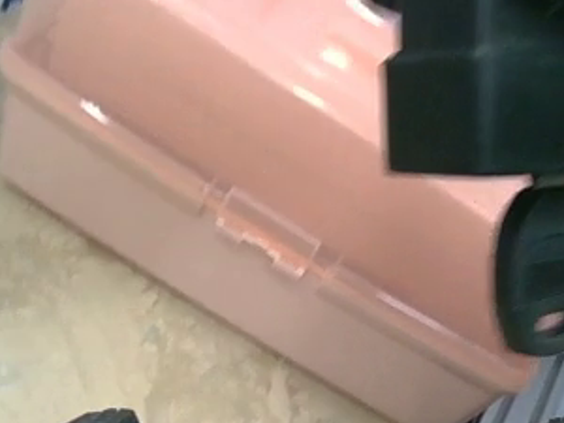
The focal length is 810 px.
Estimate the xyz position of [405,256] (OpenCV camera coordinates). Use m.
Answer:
(0.083, 0.030, 0.534)

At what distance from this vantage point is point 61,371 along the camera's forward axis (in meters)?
0.541

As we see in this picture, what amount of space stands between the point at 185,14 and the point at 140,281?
0.210 metres

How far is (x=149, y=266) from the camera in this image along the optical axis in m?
0.619

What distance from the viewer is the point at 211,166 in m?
0.551

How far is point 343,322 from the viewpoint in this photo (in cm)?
56.7

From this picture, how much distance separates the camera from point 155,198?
57.0cm

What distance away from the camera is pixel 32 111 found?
1.884 ft

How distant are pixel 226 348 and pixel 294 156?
6.67 inches

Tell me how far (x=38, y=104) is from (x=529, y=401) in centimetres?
47.5

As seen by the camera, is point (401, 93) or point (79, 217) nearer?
point (401, 93)

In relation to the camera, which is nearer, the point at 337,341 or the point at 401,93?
the point at 401,93

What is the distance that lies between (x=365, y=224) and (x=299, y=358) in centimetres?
13.6

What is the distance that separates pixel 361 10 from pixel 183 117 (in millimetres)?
165

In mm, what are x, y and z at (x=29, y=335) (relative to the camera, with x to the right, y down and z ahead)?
(-165, 83, 549)

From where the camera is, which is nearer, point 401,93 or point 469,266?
point 401,93

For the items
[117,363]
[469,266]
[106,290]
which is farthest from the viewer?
[106,290]

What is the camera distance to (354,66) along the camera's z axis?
0.547 metres

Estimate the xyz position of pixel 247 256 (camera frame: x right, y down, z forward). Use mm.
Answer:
(-23, 32, 565)

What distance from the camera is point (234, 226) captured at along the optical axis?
1.795ft

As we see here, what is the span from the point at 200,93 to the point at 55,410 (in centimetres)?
22.0

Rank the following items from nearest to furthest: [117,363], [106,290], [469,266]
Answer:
[469,266], [117,363], [106,290]

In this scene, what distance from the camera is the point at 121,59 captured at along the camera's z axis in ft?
1.769
